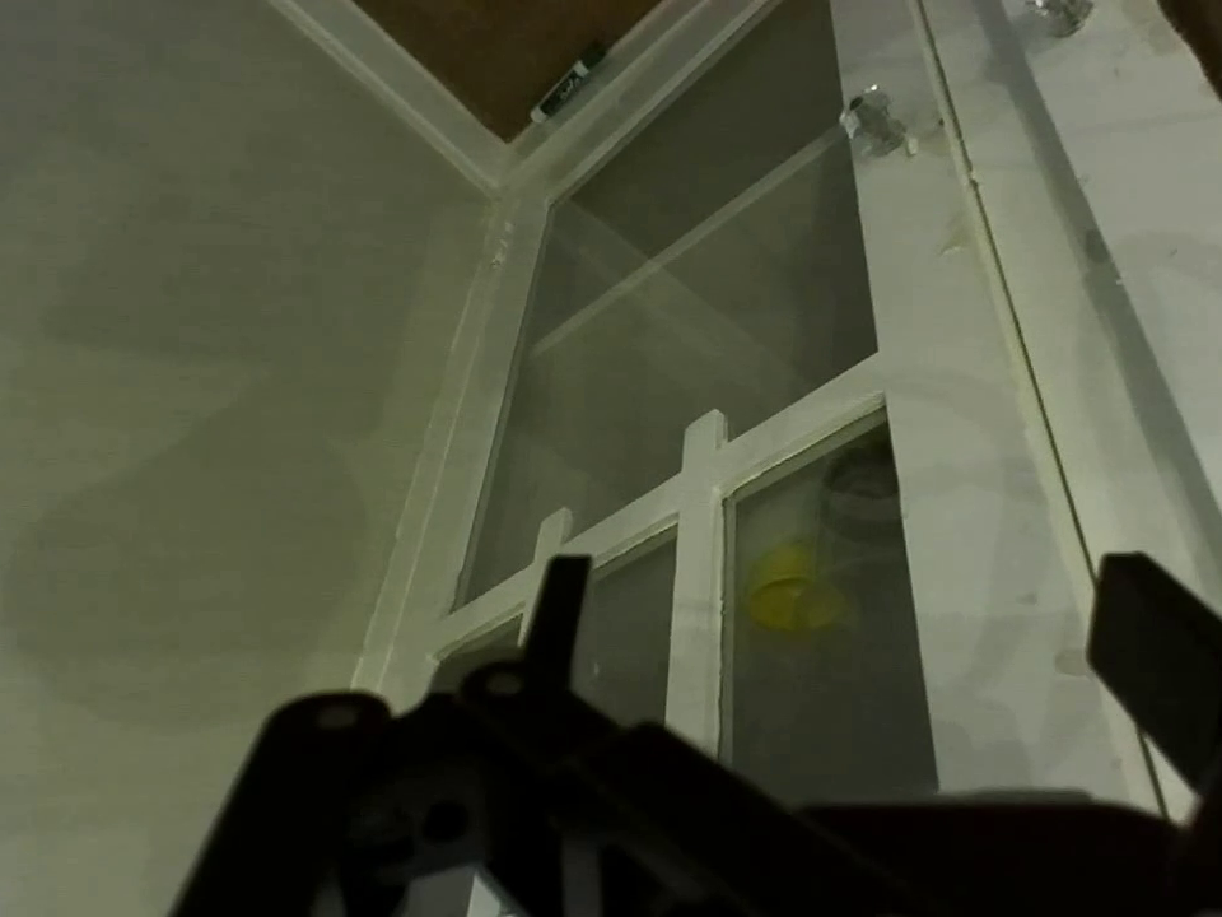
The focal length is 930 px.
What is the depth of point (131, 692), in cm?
56.8
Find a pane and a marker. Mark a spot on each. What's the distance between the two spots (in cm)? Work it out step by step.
Pane: at (699, 310), depth ≈ 67.4 cm
Marker: at (592, 55), depth ≈ 104.3 cm
Gap across the image ≈ 36.2 cm
Depth gap = 104.3 - 67.4 = 36.9 cm
Straight-line distance = √(gap across the image² + depth gap²) = √(36.2² + 36.9²) = 51.7 cm
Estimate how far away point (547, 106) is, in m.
1.091
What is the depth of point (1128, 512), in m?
0.312
